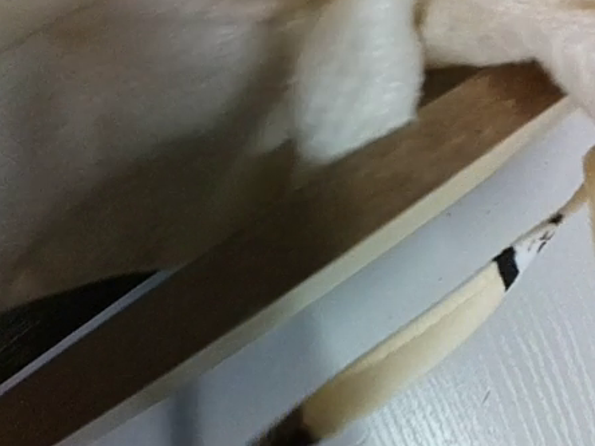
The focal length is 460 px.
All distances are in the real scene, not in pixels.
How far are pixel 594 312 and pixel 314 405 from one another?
109 mm

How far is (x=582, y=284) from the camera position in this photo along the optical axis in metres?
0.145

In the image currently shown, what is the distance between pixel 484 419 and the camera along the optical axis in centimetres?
13.7

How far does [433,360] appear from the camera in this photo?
142 millimetres

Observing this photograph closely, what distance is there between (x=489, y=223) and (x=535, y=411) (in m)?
0.070

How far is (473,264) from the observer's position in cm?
14.9

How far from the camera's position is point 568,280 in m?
0.146

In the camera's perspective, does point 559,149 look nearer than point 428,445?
No

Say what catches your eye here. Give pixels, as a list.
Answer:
- cream tie strap (416, 351)

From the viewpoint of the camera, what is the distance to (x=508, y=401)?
138 millimetres

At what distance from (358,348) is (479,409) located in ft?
0.157

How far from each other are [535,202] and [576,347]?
0.056 meters

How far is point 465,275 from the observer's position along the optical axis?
14.8cm

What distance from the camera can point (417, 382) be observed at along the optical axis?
141mm

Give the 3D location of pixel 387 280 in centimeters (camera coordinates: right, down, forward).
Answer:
(3.0, 1.9, 14.9)

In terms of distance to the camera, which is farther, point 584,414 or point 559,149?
point 559,149

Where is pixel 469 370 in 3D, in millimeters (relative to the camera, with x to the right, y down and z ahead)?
(58, 49, 141)
